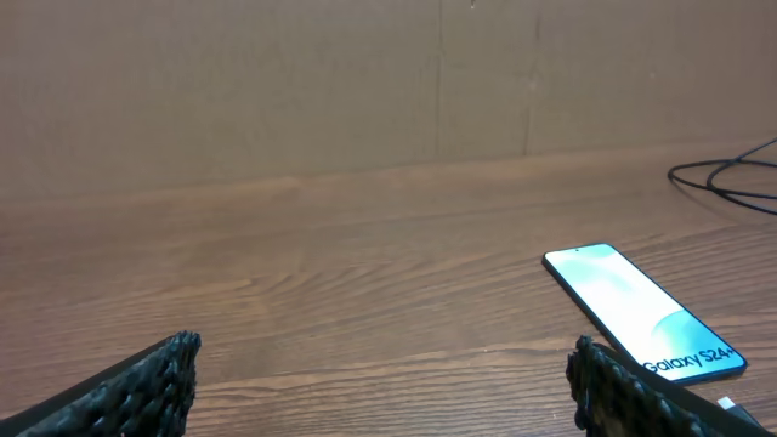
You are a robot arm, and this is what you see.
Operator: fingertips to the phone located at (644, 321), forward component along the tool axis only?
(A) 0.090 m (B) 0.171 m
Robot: B
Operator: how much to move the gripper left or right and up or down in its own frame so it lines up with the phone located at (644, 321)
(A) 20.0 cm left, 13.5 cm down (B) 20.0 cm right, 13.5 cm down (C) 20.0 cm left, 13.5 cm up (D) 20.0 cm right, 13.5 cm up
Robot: B
